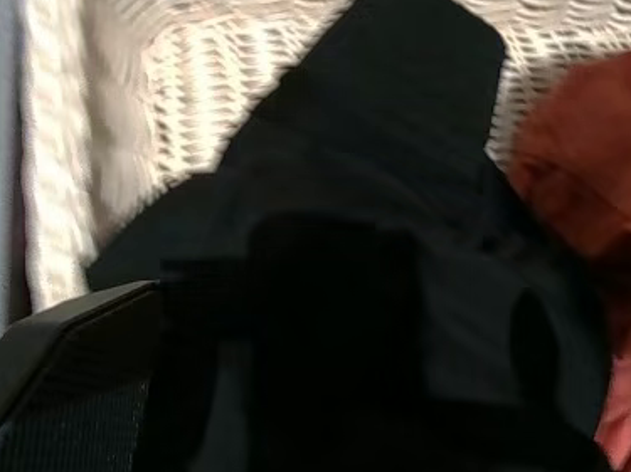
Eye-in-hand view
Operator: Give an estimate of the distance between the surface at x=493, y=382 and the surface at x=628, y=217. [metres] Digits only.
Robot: 0.090
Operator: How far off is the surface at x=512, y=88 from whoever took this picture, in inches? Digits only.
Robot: 10.7
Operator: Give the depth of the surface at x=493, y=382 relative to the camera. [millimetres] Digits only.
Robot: 172
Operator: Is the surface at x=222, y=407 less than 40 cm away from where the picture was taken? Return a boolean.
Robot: true
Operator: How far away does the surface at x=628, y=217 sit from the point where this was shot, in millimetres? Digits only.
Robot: 220
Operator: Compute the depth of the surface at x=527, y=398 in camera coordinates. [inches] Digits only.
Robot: 6.8
